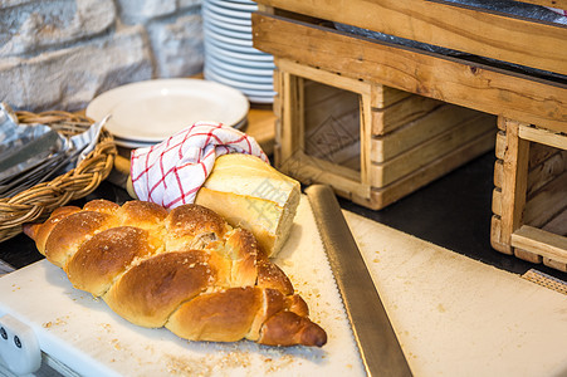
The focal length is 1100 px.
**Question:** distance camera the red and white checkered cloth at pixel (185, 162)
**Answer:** Around 1287 millimeters.

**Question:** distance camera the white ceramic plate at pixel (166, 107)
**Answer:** Around 1618 millimeters.

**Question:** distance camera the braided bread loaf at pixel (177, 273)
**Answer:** Around 1123 millimeters.

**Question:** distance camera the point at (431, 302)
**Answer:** Around 1186 millimeters.

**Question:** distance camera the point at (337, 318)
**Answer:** Around 1162 millimeters.

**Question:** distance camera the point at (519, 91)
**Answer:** Around 1200 millimeters.

